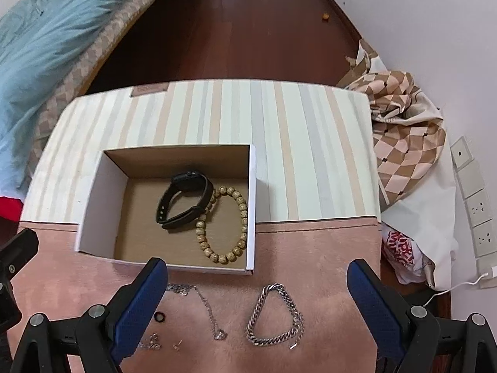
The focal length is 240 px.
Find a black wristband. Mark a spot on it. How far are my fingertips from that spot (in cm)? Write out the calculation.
Where the fingertips would meet: pixel (258, 261), depth ≈ 12.9 cm
Black wristband: pixel (192, 180), depth ≈ 26.3 cm
Ahead = object depth - fingertip depth = 26.3 - 12.9 = 13.4 cm
Right of the fingertips ≈ -7.3 cm
Down from the fingertips ≈ -5.3 cm
Distance = sqrt(ahead^2 + right^2 + down^2) = sqrt(13.4^2 + (-7.3)^2 + (-5.3)^2) = 16.2 cm
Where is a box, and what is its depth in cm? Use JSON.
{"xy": [119, 229], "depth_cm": 26.9}
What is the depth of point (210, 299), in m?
0.242
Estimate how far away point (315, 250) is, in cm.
26.3
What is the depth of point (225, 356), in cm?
21.6
